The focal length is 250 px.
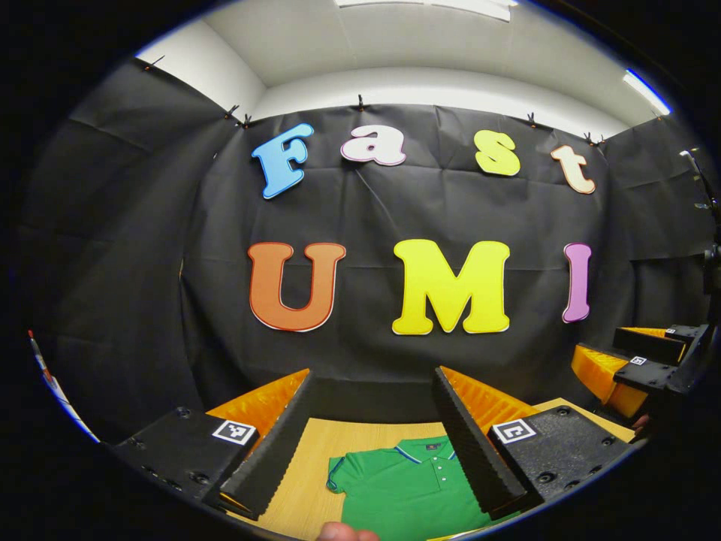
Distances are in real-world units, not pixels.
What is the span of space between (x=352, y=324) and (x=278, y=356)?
24.3 centimetres

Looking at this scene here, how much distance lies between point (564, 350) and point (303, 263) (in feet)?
2.942

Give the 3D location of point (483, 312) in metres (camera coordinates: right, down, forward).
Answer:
(0.332, 0.129, 0.583)

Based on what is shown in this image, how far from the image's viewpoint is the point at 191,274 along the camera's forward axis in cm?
60.5

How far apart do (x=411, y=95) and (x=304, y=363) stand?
129.4cm

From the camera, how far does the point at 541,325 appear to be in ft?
1.772

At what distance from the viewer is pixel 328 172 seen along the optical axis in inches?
28.34

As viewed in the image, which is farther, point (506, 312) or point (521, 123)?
point (521, 123)

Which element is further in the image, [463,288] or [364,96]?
[364,96]

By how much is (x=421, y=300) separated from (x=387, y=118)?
2.579 ft

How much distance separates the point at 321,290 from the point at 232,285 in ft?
0.905

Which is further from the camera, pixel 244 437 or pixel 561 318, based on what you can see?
pixel 561 318

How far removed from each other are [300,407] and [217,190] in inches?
32.54

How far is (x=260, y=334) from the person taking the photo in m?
0.621

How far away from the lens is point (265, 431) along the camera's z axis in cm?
7.0

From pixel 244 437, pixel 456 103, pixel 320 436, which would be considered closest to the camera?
pixel 244 437

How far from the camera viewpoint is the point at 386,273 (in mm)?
631

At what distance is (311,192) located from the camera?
70.9 cm

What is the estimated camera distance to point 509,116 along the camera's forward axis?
712 millimetres

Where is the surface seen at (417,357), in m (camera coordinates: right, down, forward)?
(0.148, 0.259, 0.580)

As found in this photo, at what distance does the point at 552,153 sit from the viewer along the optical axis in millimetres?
640

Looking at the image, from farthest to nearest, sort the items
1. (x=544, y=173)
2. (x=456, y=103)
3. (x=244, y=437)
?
1. (x=456, y=103)
2. (x=544, y=173)
3. (x=244, y=437)

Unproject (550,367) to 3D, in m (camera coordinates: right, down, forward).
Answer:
(0.615, 0.363, 0.539)
